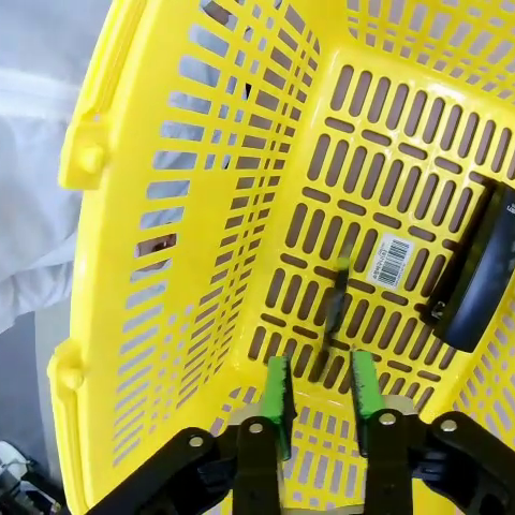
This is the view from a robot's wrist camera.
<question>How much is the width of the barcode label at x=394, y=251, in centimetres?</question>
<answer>2.5 cm</answer>
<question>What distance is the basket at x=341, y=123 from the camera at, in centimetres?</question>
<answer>26.4 cm</answer>
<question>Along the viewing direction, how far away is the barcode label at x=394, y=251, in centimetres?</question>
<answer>28.0 cm</answer>
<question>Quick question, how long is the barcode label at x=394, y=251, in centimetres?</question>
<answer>3.8 cm</answer>
